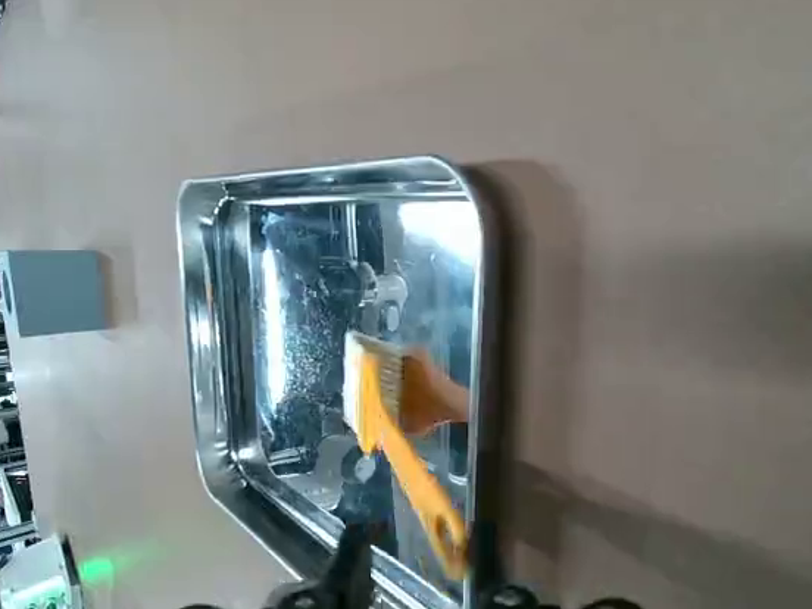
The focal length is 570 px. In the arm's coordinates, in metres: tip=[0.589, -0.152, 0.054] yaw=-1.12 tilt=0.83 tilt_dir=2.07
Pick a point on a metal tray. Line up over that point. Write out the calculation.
Metal tray: pixel (302, 256)
Where the gripper would land: (454, 531)
Error right in the image ~ -0.158 m
Error up in the image ~ 0.080 m
Image right, in the arm's axes = (cos(yaw), sin(yaw)) = (cos(-1.12), sin(-1.12)) = (0.436, -0.900)
Image up, in the arm's axes = (-sin(yaw), cos(yaw)) = (0.900, 0.436)
Move = error right * image right + error up * image up = -0.158 * (0.436, -0.900) + 0.080 * (0.900, 0.436) = (0.003, 0.177) m
Goal = tip + move = (0.589, -0.152) + (0.003, 0.177) = (0.592, 0.025) m
Length of the move = sqrt(0.003**2 + 0.177**2) = 0.177 m
Already lined up (within 0.02 m)? 0.177 >= 0.02, so no
